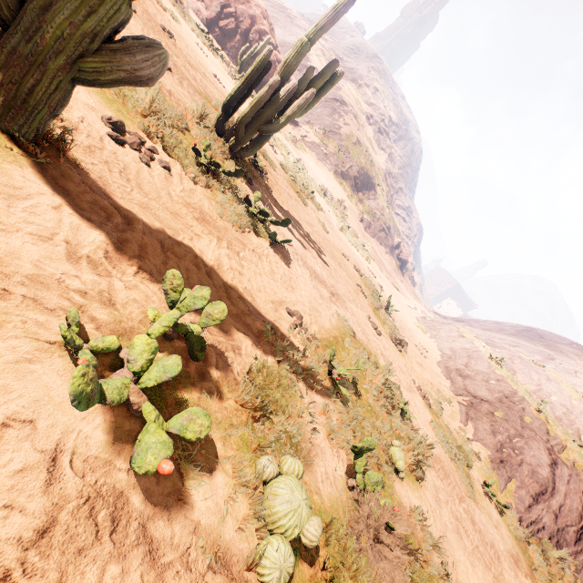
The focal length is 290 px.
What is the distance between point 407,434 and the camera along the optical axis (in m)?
5.41

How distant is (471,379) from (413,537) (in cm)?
1199

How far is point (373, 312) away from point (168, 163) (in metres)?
7.89

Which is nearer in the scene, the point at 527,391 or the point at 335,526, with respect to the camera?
the point at 335,526

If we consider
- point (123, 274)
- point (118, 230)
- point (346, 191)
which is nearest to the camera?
point (123, 274)

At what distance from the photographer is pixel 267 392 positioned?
2.64 metres

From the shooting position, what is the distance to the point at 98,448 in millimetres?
1378

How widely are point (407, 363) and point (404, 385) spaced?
235 cm

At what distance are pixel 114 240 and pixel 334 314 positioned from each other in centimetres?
460

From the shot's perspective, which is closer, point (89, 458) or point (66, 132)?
point (89, 458)

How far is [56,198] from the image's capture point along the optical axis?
209 cm

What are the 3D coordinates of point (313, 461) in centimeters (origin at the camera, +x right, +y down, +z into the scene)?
(21, 160, 274)

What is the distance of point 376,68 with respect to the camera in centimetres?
6675

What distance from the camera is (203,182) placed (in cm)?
448

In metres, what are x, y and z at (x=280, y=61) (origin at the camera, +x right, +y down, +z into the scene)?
(-1.00, -20.24, 25.66)

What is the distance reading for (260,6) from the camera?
80.0ft

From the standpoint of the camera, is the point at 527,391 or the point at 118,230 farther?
the point at 527,391

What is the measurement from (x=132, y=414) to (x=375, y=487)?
2542mm

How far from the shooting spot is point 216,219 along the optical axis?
422 centimetres

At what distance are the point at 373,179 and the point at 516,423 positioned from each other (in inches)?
1409

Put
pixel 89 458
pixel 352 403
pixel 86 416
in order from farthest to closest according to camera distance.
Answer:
pixel 352 403 → pixel 86 416 → pixel 89 458

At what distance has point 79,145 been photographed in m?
2.68

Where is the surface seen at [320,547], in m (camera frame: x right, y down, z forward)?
(0.21, 1.89, 2.14)
